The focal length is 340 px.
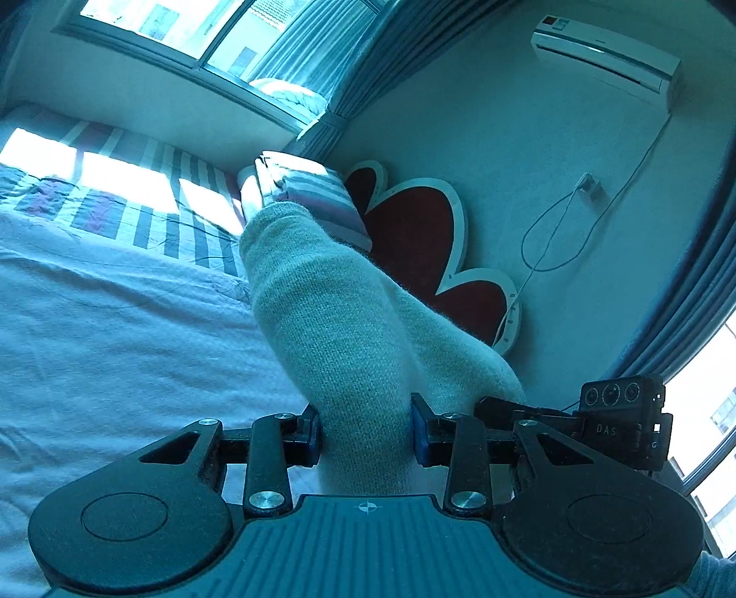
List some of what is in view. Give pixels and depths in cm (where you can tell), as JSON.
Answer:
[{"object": "bed", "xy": [115, 331], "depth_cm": 26.2}, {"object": "air conditioner", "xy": [606, 55]}, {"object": "striped pillow", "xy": [313, 193], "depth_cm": 134.1}, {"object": "knit", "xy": [331, 313]}, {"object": "red headboard", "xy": [414, 229], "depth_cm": 157.6}]

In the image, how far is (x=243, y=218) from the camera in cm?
135.2

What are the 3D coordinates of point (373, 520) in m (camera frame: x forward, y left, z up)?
(0.061, -0.001, -0.040)

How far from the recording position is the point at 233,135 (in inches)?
60.56

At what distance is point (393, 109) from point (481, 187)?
0.795 metres

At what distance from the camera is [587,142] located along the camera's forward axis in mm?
1117

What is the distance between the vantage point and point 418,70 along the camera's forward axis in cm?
162.6

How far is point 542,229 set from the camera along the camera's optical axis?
1.236 metres

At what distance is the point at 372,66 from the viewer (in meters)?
1.492

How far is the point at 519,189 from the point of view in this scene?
1321mm

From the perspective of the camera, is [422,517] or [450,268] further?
[450,268]

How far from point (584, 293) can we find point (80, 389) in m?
1.373

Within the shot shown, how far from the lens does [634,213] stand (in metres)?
0.981

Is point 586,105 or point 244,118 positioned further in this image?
point 244,118

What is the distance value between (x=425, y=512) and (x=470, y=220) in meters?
1.557

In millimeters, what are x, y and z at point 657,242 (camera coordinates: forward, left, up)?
(917, -1073, 286)

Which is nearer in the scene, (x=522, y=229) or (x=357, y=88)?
(x=522, y=229)

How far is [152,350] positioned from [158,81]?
163.2 cm
